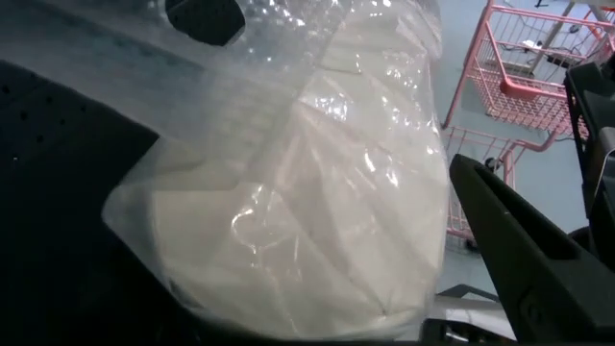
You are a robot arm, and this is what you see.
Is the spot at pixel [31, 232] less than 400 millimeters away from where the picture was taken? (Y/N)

Y

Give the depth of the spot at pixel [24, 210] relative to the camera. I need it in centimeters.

22.6 centimeters or so.

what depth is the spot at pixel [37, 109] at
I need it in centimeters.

The depth is 25.7 centimeters.

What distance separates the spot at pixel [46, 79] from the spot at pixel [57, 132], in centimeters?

Estimated: 4.4 centimeters.

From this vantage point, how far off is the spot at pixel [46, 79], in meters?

Somewhere near 0.262 meters.

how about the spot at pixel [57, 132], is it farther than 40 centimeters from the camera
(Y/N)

N

